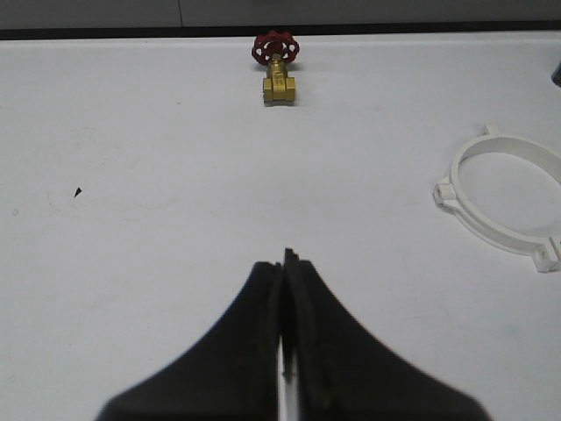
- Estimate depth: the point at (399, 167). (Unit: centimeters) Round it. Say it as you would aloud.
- Forty-one centimetres.
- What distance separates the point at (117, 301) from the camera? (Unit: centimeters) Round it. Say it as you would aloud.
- Thirty-two centimetres.
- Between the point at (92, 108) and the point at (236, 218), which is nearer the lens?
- The point at (236, 218).
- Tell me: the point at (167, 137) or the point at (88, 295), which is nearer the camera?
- The point at (88, 295).
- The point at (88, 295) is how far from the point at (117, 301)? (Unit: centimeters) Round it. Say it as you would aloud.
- Two centimetres.
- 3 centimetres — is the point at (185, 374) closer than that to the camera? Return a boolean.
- False
